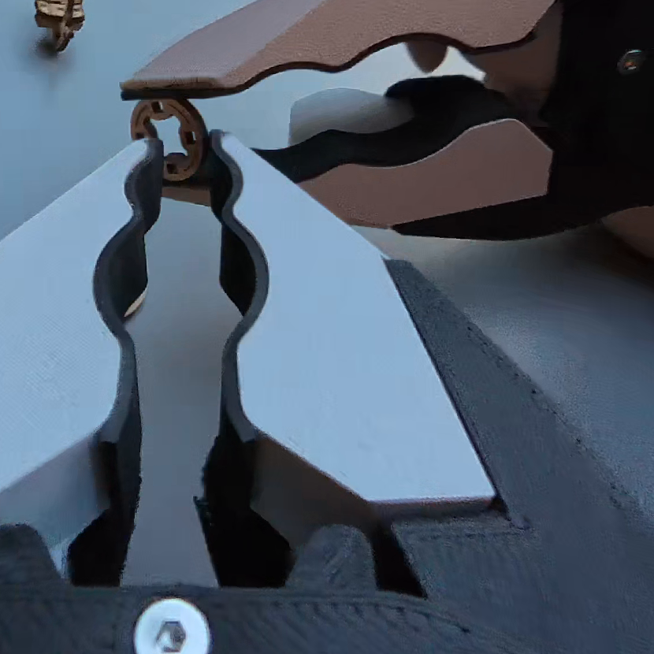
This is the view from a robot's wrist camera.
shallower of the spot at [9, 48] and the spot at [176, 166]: the spot at [176, 166]
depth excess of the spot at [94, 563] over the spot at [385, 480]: 4 in
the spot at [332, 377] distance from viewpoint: 3 in
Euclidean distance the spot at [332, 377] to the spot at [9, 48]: 9 in
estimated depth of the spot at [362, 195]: 6 in
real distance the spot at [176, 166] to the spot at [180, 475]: 4 in
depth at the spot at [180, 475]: 8 in
